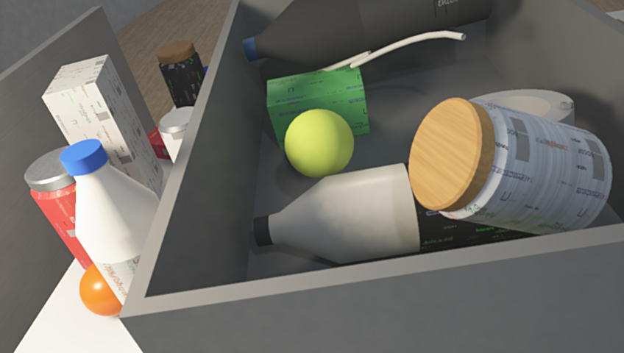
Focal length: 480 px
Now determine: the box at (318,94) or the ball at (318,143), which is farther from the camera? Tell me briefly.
The box is farther.
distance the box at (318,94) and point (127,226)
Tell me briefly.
~0.338 m
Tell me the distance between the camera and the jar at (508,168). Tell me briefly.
Somewhere near 0.309 m.
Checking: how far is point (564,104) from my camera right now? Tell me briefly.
Point (564,104) sits about 0.426 m away.
